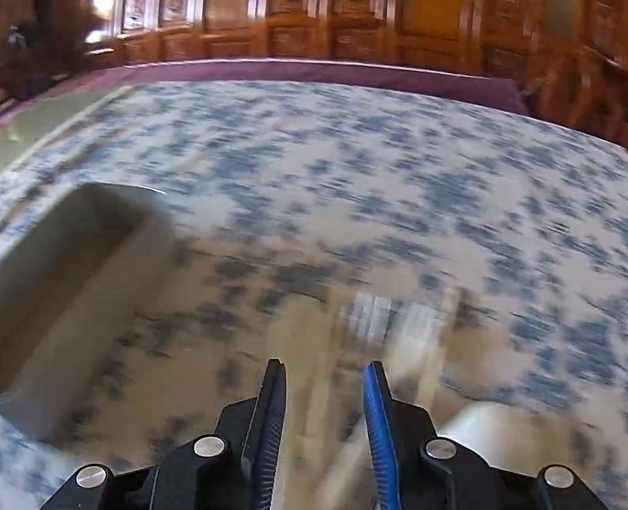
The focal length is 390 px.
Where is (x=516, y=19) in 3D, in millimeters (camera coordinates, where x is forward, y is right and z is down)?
(932, 617, -744)

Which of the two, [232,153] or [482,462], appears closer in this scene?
[482,462]

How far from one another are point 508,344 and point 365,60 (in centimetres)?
115.9

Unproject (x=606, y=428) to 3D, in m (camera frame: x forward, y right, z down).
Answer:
(0.185, 0.194, 0.112)

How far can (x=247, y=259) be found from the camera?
315 millimetres

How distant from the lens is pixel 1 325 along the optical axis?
250 mm

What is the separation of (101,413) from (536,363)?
11.57 inches

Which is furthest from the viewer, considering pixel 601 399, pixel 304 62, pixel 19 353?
pixel 304 62

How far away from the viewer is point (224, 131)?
502 mm

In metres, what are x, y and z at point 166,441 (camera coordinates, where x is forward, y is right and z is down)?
(0.201, -0.088, 0.109)

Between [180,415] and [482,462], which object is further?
[180,415]

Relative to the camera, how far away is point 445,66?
1.088 meters

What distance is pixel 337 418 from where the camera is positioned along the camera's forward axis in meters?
0.212

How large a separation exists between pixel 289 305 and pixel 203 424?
0.103m

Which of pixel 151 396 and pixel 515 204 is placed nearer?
pixel 151 396

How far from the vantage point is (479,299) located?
0.275m

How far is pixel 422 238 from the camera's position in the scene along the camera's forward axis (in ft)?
1.076

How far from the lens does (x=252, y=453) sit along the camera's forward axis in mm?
75

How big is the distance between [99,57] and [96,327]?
178.3 centimetres

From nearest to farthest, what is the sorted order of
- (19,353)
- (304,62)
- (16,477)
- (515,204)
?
(16,477) → (19,353) → (515,204) → (304,62)

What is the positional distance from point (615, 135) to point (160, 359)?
0.905m

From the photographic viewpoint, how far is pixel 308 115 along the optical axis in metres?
0.533

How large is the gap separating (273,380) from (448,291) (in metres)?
0.211
